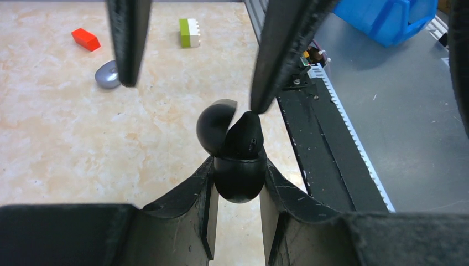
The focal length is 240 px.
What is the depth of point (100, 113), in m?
0.431
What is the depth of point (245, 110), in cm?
46.7
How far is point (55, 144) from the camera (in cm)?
38.8
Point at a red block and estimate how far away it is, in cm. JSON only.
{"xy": [85, 39], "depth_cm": 50.3}
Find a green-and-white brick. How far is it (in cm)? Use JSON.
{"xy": [188, 23], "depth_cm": 54.7}
